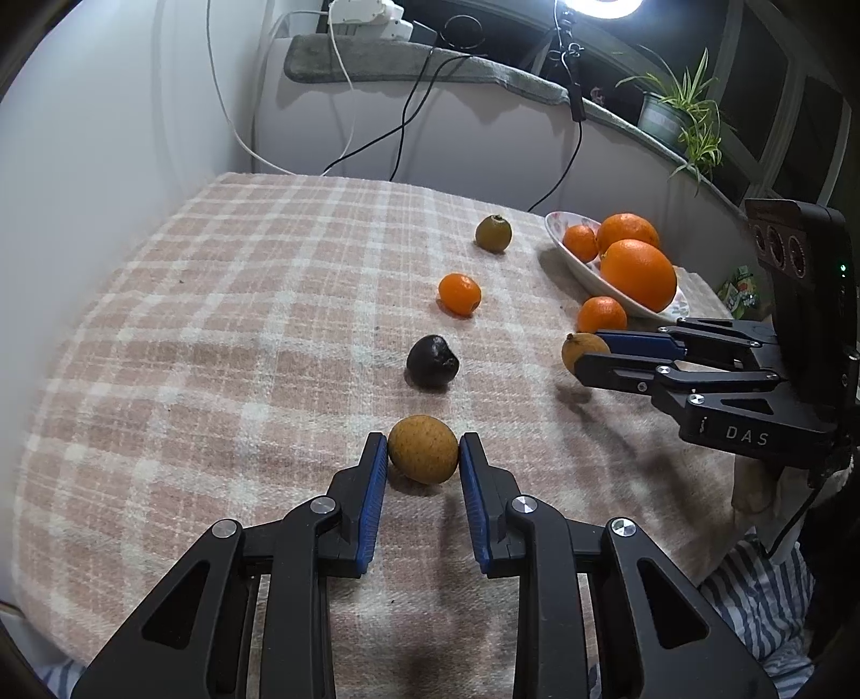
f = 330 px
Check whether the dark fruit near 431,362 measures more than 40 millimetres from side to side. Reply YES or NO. NO
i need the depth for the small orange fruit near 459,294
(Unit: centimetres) 20.1 centimetres
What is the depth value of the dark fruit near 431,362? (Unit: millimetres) 155 millimetres
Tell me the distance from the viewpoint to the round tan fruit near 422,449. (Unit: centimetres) 11.1 centimetres
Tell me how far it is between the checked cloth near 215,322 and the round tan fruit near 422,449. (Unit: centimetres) 13.5 centimetres
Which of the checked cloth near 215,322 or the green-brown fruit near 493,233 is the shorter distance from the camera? The checked cloth
